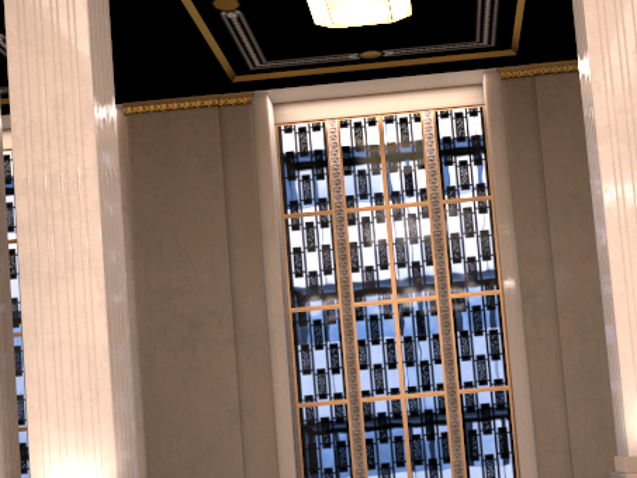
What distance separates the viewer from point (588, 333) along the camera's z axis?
1626 centimetres

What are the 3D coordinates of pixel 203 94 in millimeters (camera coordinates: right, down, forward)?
(-1562, -1952, 17304)

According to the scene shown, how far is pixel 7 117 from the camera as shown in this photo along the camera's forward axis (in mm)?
17739

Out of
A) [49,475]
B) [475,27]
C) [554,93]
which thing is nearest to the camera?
[49,475]

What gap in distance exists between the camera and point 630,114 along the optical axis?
9928mm

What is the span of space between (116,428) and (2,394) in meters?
1.12

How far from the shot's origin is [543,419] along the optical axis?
53.1ft

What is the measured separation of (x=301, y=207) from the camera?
1767 cm

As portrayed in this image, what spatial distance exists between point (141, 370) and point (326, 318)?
2645 mm

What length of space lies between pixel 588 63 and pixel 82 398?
491 cm

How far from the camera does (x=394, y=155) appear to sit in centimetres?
1763

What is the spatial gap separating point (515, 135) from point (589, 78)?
6803 millimetres

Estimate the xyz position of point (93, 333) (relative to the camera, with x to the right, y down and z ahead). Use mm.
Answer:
(-1812, 776, 10130)

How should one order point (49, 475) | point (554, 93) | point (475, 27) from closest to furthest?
1. point (49, 475)
2. point (475, 27)
3. point (554, 93)

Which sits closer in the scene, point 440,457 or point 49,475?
point 49,475

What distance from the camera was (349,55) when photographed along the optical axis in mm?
16541

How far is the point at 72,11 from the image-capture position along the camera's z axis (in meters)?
10.6

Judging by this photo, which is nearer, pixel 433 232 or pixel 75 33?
pixel 75 33

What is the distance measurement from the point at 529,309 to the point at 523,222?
119 centimetres

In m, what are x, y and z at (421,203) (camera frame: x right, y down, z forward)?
(1.45, -0.50, 17.45)

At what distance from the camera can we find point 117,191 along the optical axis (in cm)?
1090

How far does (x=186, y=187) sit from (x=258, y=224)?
1.11 m

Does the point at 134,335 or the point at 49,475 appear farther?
the point at 134,335
